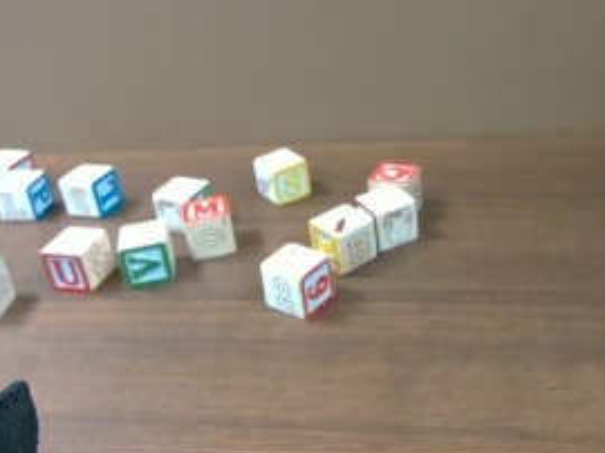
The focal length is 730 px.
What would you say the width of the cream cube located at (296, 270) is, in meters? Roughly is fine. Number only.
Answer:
0.05
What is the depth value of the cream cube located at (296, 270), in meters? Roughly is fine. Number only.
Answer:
0.41
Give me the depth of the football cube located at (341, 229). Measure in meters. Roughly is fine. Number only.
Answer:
0.45
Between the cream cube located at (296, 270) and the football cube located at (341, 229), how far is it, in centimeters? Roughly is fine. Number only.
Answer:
5
